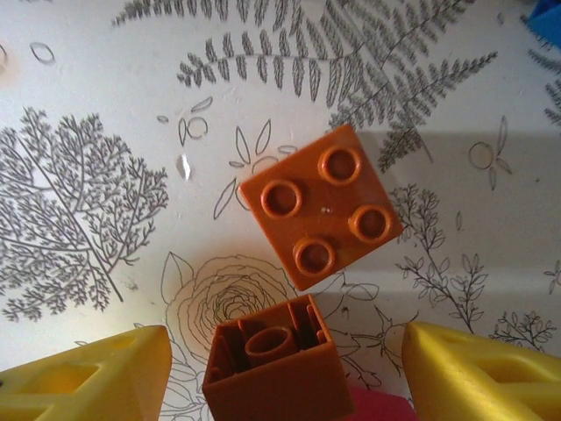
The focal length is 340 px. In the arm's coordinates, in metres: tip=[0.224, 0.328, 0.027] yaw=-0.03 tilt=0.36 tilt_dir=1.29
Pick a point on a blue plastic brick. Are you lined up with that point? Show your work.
Blue plastic brick: at (544, 21)
Where the gripper would land: (287, 340)
Gap right in the image ~ 0.076 m
Gap up in the image ~ 0.088 m
Image right, in the arm's axes = (cos(yaw), sin(yaw)) = (cos(-0.03), sin(-0.03)) = (1.000, -0.030)
Image up, in the arm's axes = (-sin(yaw), cos(yaw)) = (0.030, 1.000)
Move = gap right * image right + gap up * image up = 0.076 * (1.000, -0.030) + 0.088 * (0.030, 1.000) = (0.079, 0.086) m
New position = tip + move = (0.224, 0.328) + (0.079, 0.086) = (0.303, 0.414) m
Distance to move = sqrt(0.079**2 + 0.086**2) = 0.117 m
Lined up (within 0.02 m)? 0.117 >= 0.02, so no
